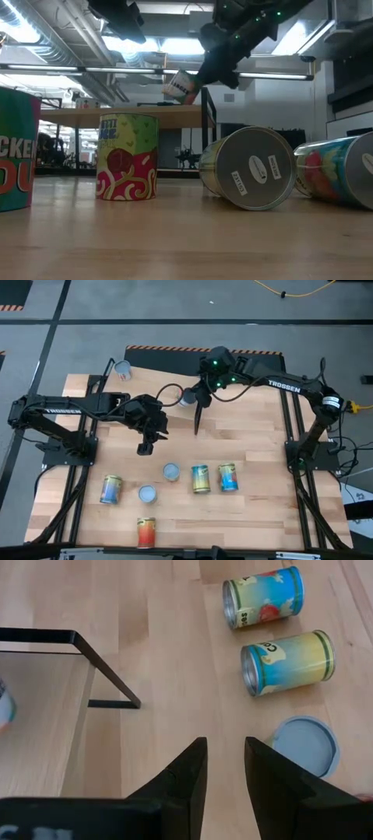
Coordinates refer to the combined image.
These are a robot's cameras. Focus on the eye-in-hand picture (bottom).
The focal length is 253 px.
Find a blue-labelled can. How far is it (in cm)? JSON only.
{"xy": [263, 598], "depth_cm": 33.7}
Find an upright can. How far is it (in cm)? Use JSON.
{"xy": [304, 745], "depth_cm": 24.9}
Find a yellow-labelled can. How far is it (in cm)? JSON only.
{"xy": [287, 661], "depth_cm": 29.8}
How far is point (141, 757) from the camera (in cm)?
32.9
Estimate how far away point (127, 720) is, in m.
0.348
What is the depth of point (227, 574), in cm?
42.8
